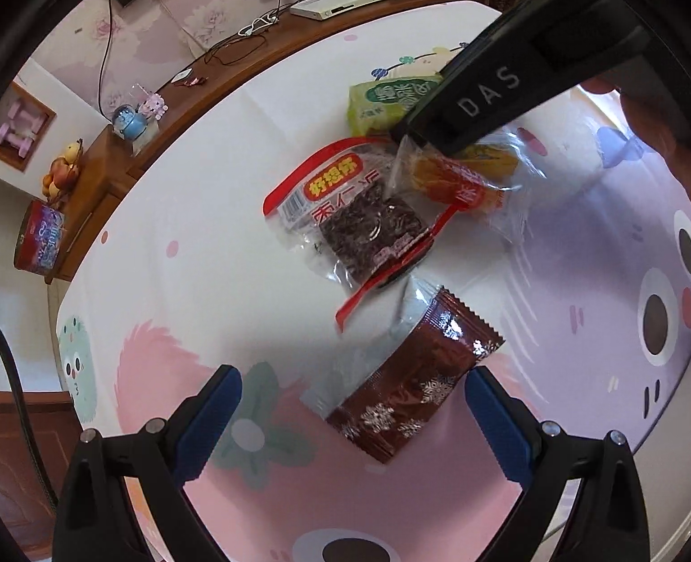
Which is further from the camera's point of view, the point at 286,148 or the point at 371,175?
the point at 286,148

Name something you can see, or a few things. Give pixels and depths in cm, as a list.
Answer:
- dark brown snowflake packet (410, 387): 11.4 cm
- mat (207, 265): 15.4 cm

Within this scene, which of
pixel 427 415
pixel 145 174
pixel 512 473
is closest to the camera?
pixel 512 473

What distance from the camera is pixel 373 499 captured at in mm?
110

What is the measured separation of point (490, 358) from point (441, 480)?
0.067m

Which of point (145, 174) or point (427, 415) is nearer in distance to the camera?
point (427, 415)

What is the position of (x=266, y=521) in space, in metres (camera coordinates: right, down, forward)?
(-0.049, 0.146, 0.116)

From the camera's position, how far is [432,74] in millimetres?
155

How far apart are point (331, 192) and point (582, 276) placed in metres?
0.144

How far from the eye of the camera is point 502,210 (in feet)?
0.416

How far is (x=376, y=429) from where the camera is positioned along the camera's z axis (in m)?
0.114

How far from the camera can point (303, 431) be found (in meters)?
0.125

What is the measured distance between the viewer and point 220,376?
96 millimetres

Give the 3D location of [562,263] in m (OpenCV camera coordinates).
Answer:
(0.117, -0.011, 0.116)

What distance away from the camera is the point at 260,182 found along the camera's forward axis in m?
0.158

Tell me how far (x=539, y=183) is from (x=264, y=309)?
172mm

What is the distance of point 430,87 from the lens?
132 mm

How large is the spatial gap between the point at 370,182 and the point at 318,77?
0.414 feet
